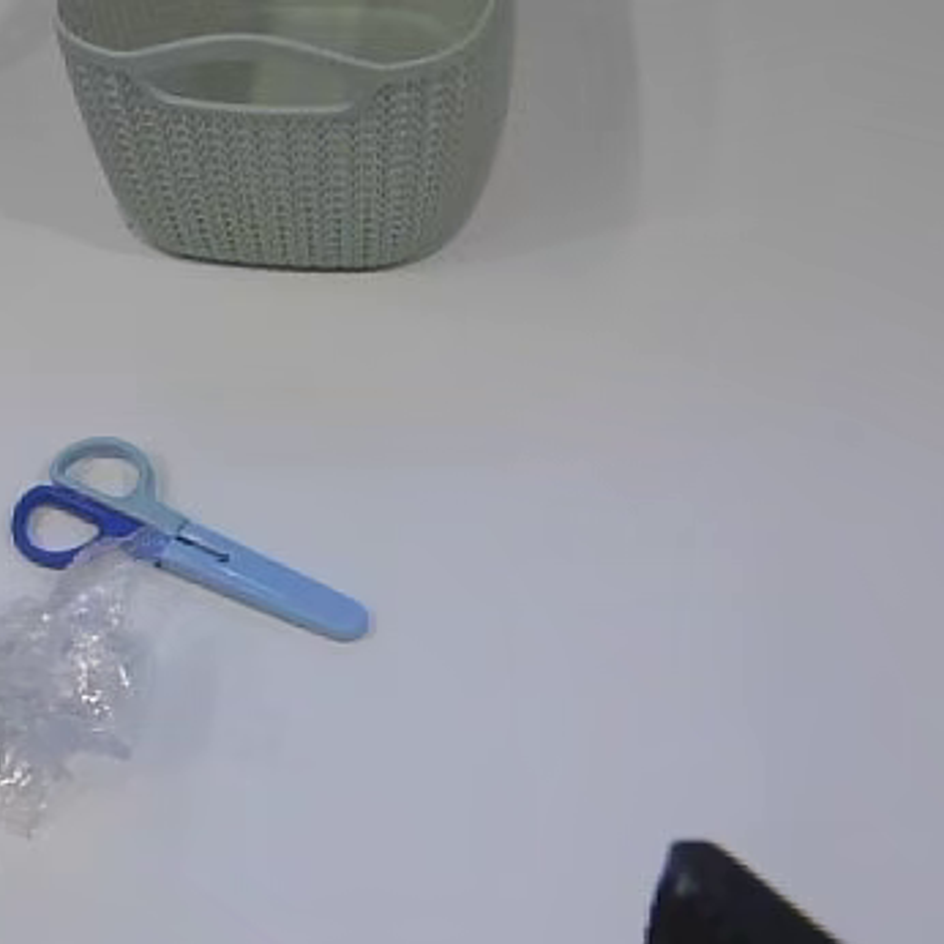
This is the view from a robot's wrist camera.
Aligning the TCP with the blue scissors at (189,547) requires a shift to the left.
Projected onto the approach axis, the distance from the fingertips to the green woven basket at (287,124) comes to 0.368 m.
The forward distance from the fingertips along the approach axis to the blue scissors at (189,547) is 0.292 m.
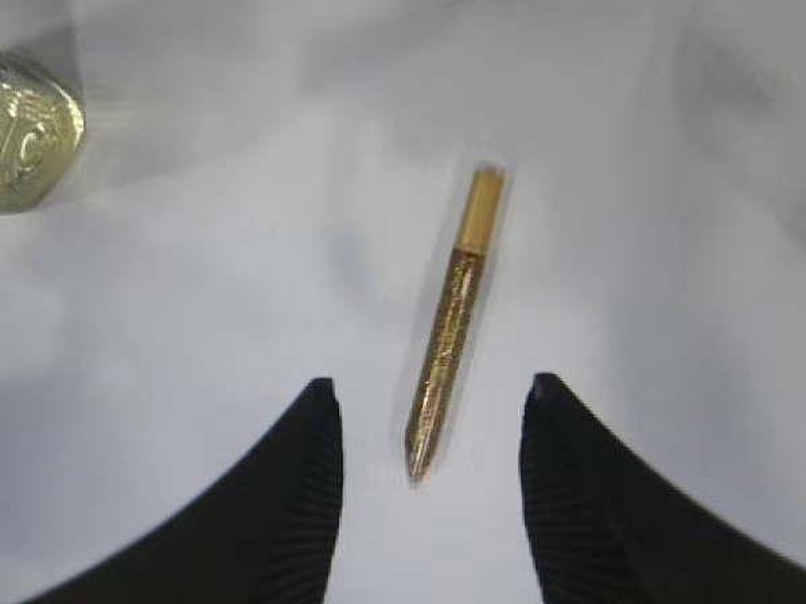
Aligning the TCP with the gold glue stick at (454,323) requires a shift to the right.
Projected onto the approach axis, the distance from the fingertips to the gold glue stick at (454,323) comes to 0.127 m.
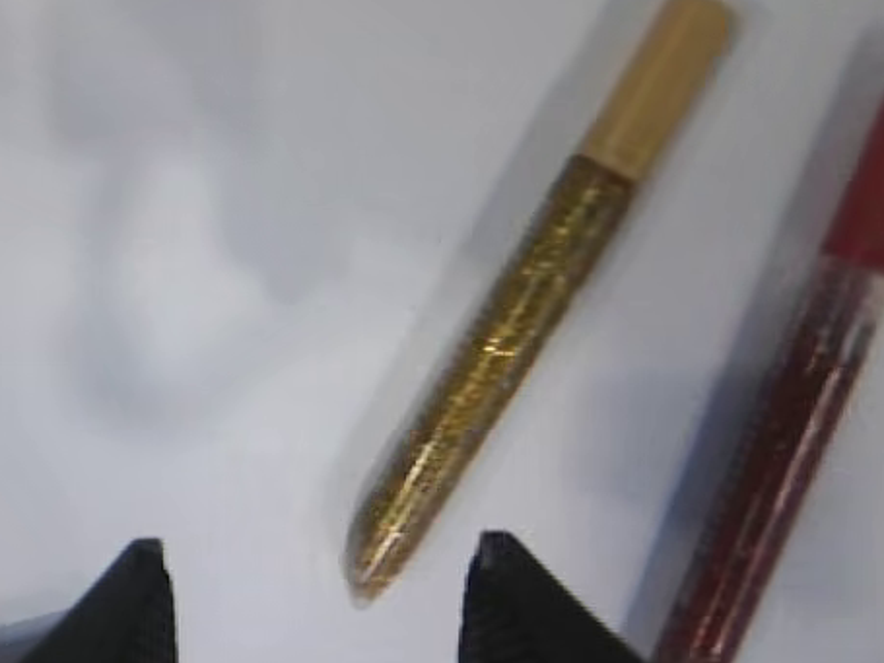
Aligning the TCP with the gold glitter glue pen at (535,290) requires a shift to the right.
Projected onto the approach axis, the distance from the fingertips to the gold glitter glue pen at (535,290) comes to 0.062 m.
